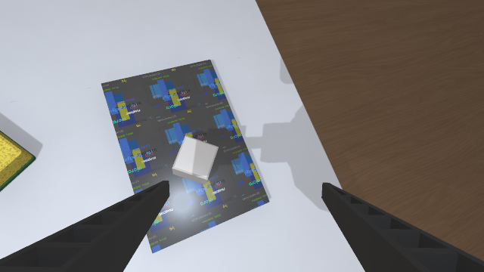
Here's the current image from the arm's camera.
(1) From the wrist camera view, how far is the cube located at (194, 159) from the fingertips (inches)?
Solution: approx 3.9 inches
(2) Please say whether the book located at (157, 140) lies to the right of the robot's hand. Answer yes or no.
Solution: no
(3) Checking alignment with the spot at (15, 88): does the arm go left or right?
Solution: Left, no doubt.
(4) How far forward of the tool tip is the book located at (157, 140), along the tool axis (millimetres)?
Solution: About 120 millimetres along the axis.
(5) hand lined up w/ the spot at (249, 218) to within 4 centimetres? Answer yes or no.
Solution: no
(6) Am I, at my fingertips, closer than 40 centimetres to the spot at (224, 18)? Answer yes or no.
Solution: yes
